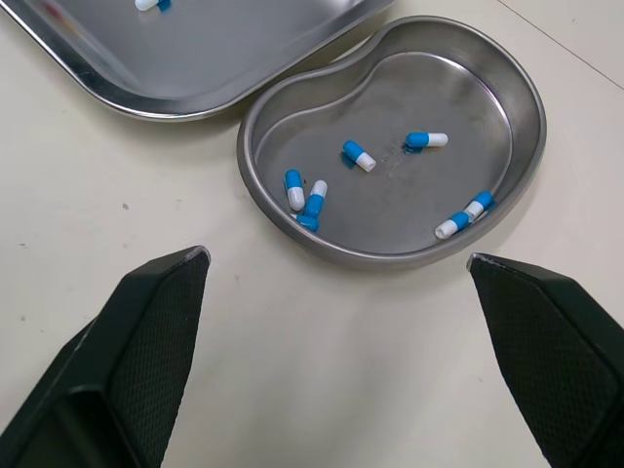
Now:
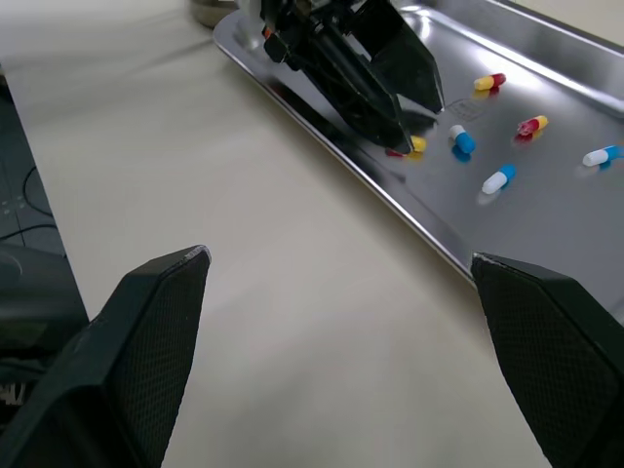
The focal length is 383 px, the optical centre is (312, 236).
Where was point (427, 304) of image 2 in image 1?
[54, 98]
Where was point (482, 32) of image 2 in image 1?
out of view
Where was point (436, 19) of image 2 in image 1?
out of view
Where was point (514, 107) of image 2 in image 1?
out of view
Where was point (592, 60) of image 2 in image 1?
out of view
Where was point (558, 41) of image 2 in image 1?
out of view
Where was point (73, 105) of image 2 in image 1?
out of view
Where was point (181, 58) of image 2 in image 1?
out of view
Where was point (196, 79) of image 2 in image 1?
out of view
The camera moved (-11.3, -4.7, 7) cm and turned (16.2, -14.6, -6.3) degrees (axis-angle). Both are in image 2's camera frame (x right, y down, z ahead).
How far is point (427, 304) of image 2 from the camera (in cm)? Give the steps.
Same point in image 1: (54, 98)
Lens distortion: small
With the camera's turn undone = (54, 98) rotated by (-16.2, 14.6, 6.3) degrees = (196, 203)
Disparity in x = 196 − 427 = -231 px
Pixels from centre = 196 − 312 = -116 px
Depth = (focal length × move right − pixels from centre × move ahead) ÷ disparity = (383 × (-11.3) − (-116) × 7) ÷ (-231) = (-4327.9 − (-812)) ÷ (-231) = -3515.9 ÷ (-231) = 15.2 cm
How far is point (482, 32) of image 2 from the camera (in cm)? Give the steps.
Same point in image 1: out of view, so can't triangulate
Depth ≈ 29.6 cm
